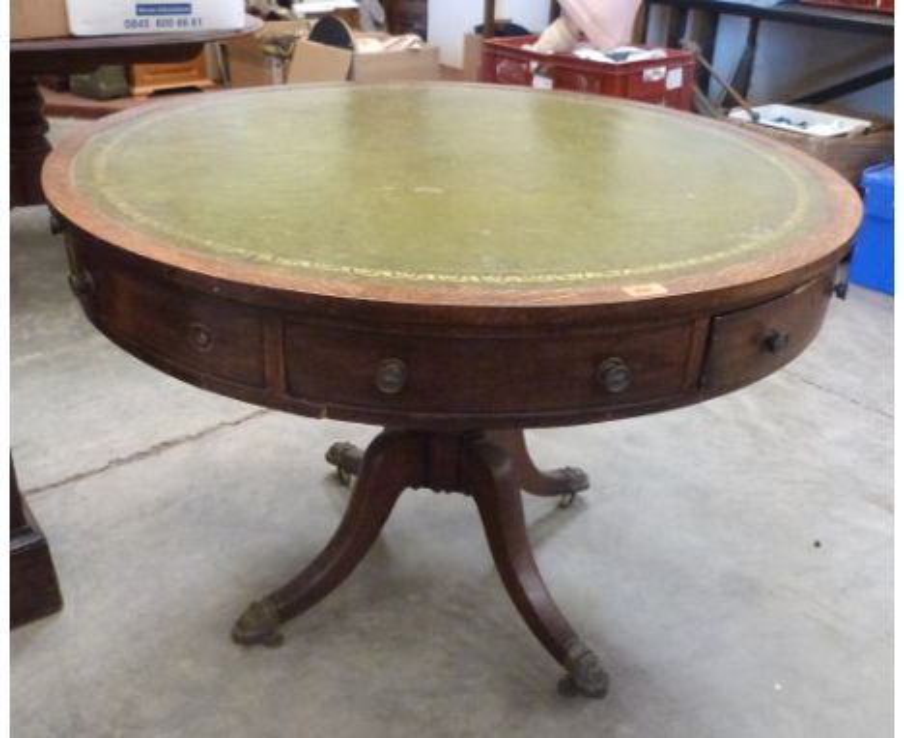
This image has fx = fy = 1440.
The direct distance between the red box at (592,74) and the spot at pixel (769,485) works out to 1.2 metres.
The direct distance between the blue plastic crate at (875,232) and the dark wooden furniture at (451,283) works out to 1.9 metres.
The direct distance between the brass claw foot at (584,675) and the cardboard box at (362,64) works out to 2.3 metres.
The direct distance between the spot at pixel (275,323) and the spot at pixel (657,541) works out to 1.0 metres.
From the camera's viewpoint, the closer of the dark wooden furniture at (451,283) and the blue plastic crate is the dark wooden furniture.
